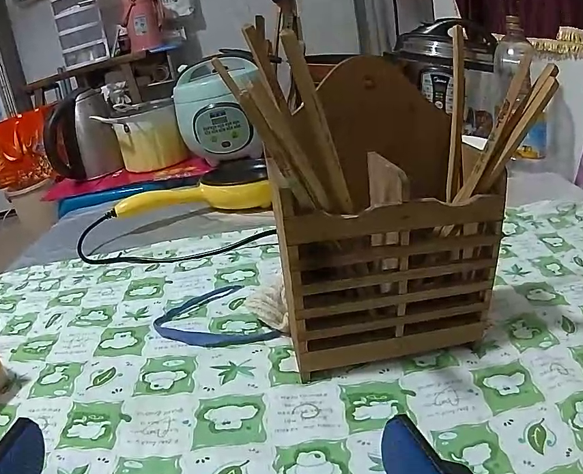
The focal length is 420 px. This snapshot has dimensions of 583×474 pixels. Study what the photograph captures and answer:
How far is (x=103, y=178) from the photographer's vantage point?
912 mm

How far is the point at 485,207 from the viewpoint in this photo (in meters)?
0.242

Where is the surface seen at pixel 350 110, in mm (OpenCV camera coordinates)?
(40, -83, 266)

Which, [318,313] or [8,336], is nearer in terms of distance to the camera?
[318,313]

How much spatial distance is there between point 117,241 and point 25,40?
2.220 metres

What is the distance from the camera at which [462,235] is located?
0.248 m

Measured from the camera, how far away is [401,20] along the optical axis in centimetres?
208.7

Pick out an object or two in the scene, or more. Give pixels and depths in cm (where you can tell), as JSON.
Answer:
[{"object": "blue band", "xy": [206, 317]}, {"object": "slatted wooden utensil holder", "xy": [394, 283], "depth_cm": 25.6}]

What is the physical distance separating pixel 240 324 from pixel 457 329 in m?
0.169

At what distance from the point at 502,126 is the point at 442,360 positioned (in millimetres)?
160

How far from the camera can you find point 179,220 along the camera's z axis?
0.600 m

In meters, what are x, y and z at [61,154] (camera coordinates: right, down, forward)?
(-0.527, -0.212, 0.873)

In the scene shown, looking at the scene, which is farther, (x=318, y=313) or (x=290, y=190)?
(x=318, y=313)

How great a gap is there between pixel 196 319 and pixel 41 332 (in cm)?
16.0

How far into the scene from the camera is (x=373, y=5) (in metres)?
2.037

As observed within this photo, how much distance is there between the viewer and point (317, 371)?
10.96 inches

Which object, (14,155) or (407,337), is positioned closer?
(407,337)

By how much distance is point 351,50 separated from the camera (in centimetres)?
210.8
